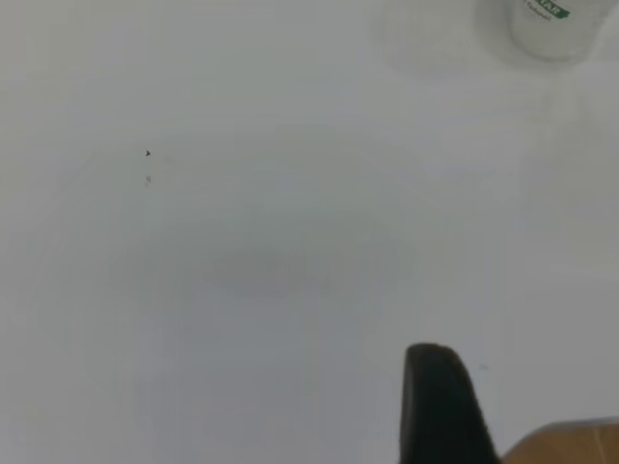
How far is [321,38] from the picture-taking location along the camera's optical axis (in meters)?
0.592

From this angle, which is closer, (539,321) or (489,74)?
(539,321)

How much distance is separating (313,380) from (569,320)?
163mm

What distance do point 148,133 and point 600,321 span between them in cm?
32.3

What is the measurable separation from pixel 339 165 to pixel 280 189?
1.73 inches

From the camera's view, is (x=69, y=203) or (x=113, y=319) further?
(x=69, y=203)

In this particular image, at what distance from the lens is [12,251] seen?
518 mm

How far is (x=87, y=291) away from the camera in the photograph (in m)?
0.506

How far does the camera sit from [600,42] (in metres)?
0.592

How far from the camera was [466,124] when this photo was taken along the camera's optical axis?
562 mm

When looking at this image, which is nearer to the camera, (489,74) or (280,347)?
(280,347)

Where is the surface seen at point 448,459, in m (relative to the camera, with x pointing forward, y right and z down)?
(0.093, 0.016, 0.026)

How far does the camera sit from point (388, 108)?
56.7 cm

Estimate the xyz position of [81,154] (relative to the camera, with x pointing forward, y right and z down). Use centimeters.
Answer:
(54.9, -15.9, -5.4)

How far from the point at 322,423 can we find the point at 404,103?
0.768ft

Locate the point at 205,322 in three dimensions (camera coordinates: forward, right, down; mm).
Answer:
(498, -65, 57)

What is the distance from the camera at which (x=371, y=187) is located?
1.770 feet

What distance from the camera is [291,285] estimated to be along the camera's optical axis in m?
0.509

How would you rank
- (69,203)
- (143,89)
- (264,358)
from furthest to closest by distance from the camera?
1. (143,89)
2. (69,203)
3. (264,358)

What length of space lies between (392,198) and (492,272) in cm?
8.1

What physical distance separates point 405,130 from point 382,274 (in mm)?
111

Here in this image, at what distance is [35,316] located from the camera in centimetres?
49.9

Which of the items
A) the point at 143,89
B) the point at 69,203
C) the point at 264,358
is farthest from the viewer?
the point at 143,89
